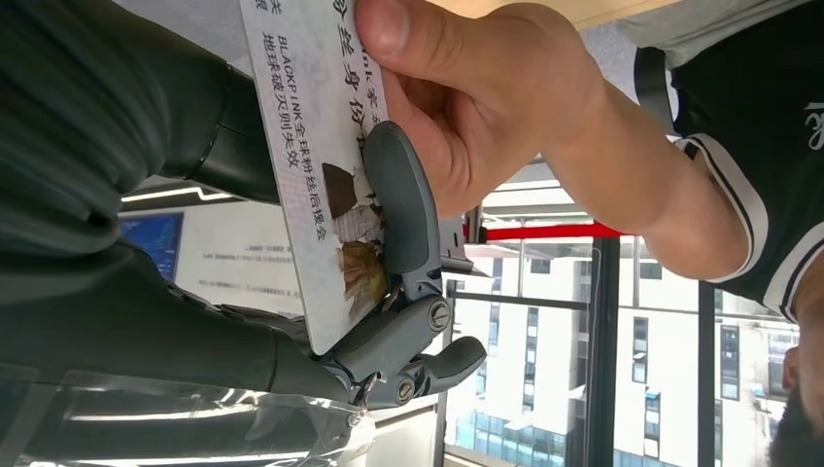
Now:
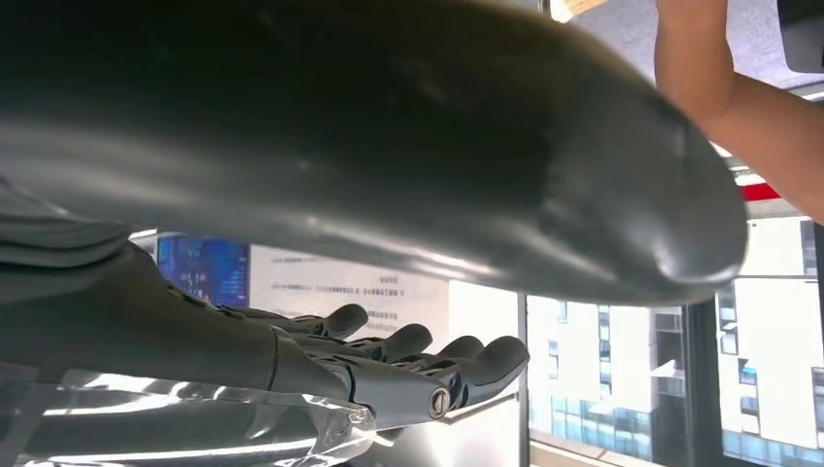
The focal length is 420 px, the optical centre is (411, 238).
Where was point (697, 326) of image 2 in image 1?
[611, 355]
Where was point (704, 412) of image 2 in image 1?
[612, 434]
